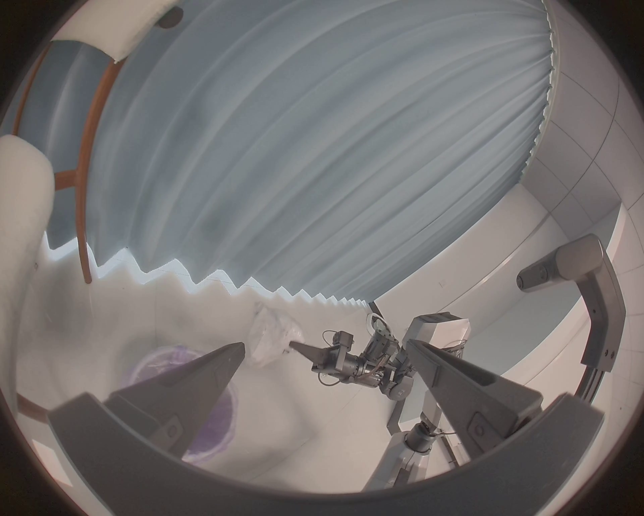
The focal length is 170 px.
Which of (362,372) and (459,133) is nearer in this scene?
(362,372)

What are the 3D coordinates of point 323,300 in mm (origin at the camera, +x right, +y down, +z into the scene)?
(16, 334, 1400)

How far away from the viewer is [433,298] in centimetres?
184.7

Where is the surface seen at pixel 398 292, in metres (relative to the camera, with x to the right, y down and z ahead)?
(0.978, 0.413, 2.086)

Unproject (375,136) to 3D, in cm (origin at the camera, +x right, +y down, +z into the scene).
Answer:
(18.4, -41.9, 50.2)

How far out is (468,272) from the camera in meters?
1.659

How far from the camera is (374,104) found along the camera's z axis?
348 millimetres

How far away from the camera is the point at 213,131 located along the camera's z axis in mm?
280

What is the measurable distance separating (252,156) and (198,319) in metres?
0.627

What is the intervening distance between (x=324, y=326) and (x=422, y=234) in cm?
98.7

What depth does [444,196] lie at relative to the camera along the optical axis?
888mm

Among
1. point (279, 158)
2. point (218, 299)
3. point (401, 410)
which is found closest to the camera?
point (279, 158)

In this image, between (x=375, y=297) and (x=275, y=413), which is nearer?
(x=275, y=413)

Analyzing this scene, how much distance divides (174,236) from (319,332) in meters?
0.963

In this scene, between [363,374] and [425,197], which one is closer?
[363,374]

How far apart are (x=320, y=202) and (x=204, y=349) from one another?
707mm

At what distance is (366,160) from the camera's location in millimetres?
544

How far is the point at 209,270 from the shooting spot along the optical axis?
2.119ft

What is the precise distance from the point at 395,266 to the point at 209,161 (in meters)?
1.542

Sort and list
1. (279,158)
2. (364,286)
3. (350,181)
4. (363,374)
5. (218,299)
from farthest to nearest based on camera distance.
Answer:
(364,286) > (218,299) > (350,181) > (279,158) > (363,374)

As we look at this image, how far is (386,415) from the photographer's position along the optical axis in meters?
0.951

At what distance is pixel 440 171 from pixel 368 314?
169.6cm

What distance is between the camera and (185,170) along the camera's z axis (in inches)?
12.36
